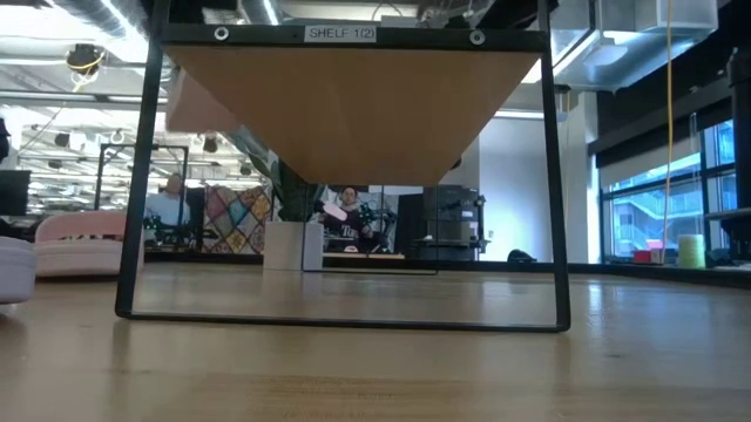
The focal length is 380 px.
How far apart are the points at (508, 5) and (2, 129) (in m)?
0.554
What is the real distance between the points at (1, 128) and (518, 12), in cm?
56.1
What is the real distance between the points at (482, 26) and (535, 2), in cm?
5.6
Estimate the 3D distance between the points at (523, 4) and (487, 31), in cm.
4.3
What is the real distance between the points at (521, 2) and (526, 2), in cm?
0.6
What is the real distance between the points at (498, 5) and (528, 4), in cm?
3.1
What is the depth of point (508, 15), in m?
0.411
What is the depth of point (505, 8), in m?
0.411
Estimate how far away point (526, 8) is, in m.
0.403
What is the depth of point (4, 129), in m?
0.407
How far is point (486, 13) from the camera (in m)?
0.418
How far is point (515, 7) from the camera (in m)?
0.408
